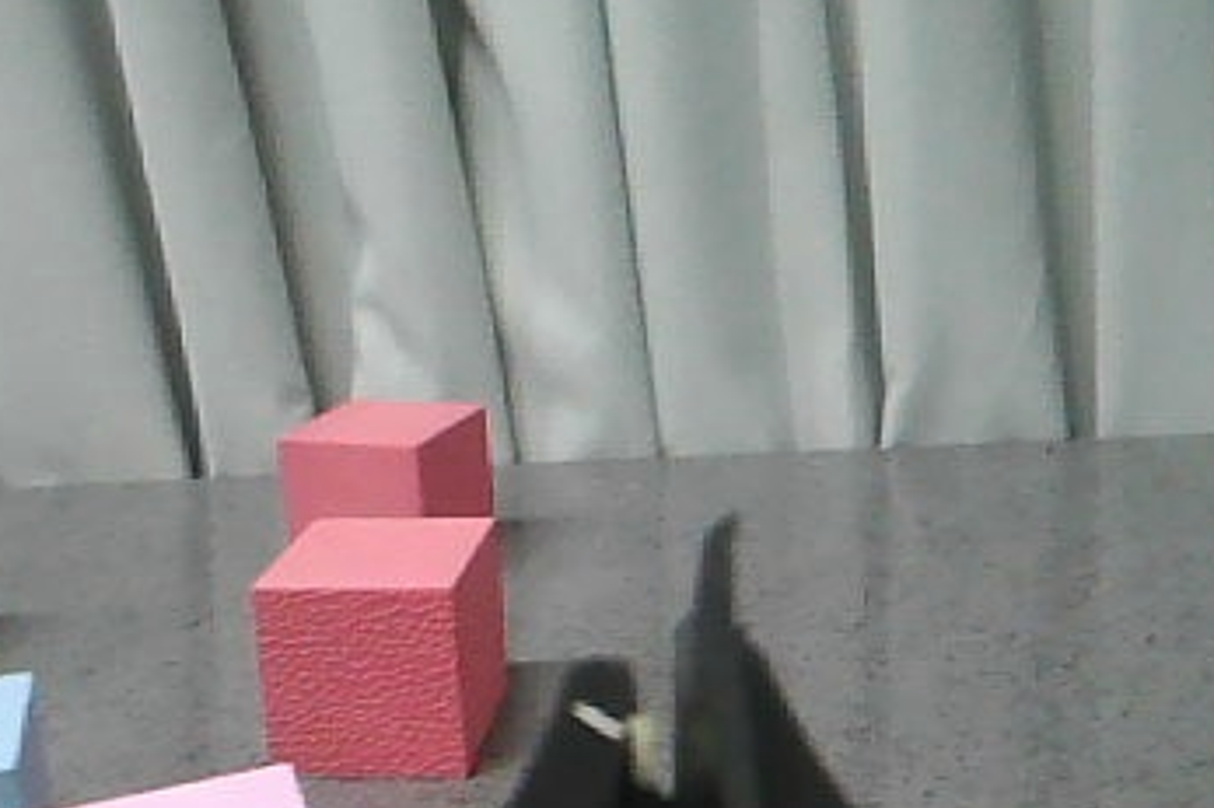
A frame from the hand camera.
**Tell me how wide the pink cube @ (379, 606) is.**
Roughly 78 millimetres.

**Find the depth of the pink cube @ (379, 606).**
Roughly 496 millimetres.

